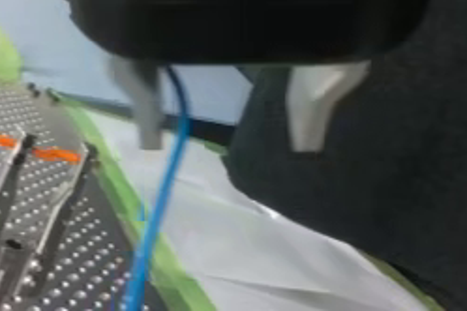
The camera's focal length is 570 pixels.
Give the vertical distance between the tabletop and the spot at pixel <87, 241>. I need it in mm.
Approx. 0mm.
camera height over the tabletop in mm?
Approx. 234mm.
